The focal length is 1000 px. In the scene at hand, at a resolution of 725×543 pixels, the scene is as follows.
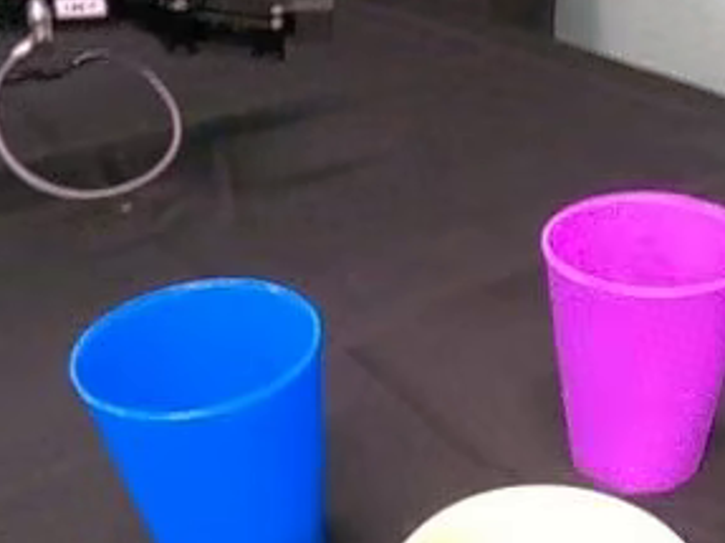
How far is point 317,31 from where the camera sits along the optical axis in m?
0.48

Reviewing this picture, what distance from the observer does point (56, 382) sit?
40.3 cm

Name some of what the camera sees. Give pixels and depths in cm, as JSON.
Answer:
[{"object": "purple cup", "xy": [647, 339], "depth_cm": 27.1}]

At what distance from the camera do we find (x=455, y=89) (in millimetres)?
664

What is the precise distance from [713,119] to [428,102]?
17.9 cm

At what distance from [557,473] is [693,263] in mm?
83

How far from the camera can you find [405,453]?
34.3 centimetres

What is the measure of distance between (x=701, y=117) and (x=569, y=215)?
0.32m

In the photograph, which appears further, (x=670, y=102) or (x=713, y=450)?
(x=670, y=102)

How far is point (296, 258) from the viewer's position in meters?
0.48

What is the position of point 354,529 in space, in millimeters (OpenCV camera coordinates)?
(-2, 82, 312)

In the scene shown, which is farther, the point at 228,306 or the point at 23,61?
the point at 23,61

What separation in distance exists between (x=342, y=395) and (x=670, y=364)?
0.459 ft

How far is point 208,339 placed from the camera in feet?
0.97

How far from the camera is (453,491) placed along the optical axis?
32.3cm

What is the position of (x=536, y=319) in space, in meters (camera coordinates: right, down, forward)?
(0.073, 0.020, 0.410)

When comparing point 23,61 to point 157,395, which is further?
point 23,61

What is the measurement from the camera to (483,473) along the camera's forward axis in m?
0.33
